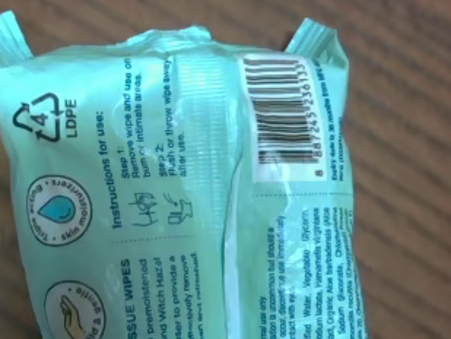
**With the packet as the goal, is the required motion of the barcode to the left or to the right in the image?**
left

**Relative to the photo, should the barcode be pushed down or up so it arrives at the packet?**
down

